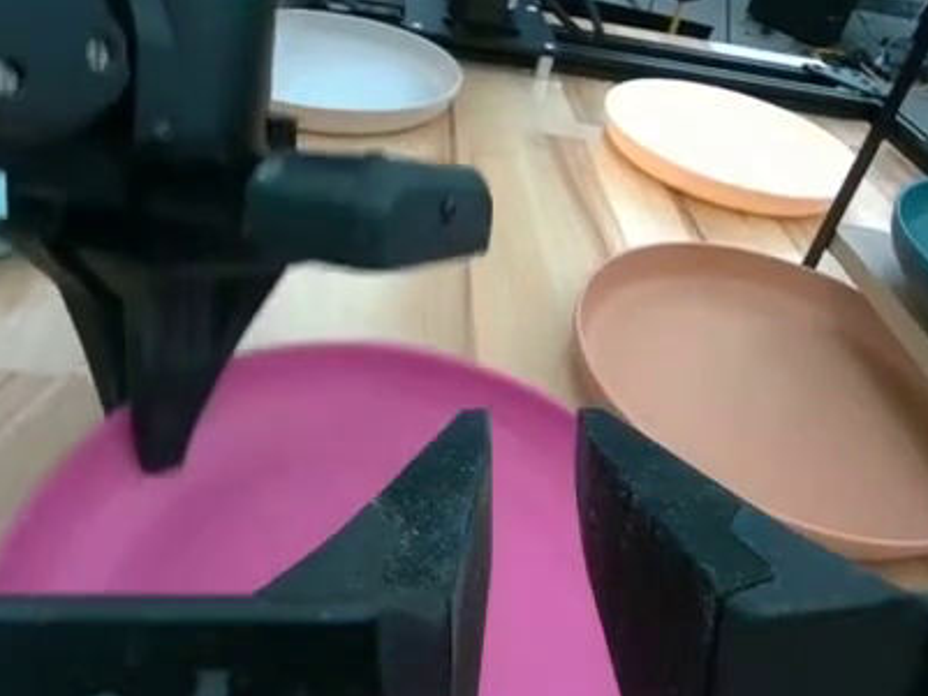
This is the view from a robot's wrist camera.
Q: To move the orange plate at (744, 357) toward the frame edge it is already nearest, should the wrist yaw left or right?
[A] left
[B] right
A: [A]
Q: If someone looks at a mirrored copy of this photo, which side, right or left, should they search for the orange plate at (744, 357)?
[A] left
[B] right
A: [A]
